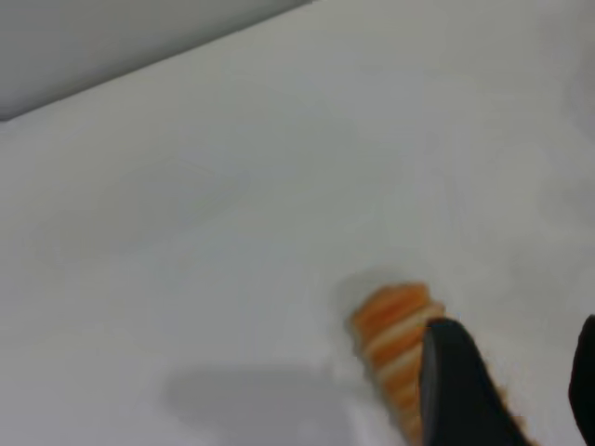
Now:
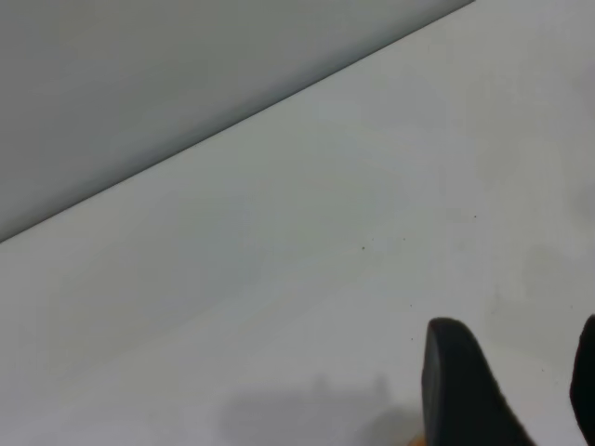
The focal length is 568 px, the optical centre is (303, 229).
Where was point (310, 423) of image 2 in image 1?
[289, 284]
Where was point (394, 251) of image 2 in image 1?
[370, 155]
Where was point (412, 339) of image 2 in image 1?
[378, 226]
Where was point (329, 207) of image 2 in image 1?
[318, 114]
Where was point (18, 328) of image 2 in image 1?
[41, 190]
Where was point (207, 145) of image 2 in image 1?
[215, 50]
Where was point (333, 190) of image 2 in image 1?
[322, 100]
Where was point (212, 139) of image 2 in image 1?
[219, 46]
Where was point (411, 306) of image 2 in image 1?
[380, 200]
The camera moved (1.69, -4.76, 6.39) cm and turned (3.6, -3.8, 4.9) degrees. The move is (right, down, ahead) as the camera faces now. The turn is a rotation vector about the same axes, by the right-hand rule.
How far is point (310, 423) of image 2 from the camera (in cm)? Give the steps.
In image 1: (289, 284)
Lens distortion: small
With the camera's turn undone = (289, 284) rotated by (-3.6, 3.8, -4.9) degrees = (333, 320)
Disparity in y = 320 - 423 = -103 px
Pixels from centre = 320 - 229 = 91 px
Depth = (focal length * move down - pixels from centre * move ahead) / disparity = (568 * (-4.76) - 91 * 6.39) / (-103) = (-2703.68 - 581.49) / (-103) = -3285.17 / (-103) = 31.9 cm
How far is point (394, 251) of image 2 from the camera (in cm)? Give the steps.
In image 1: (370, 155)
Lens distortion: small
With the camera's turn undone = (370, 155) rotated by (-3.6, 3.8, -4.9) degrees = (403, 183)
Disparity in y = 183 - 251 = -68 px
Pixels from centre = 183 - 229 = -46 px
Depth = (focal length * move down - pixels from centre * move ahead) / disparity = (568 * (-4.76) - (-46) * 6.39) / (-68) = (-2703.68 - (-293.94)) / (-68) = -2409.74 / (-68) = 35.4 cm
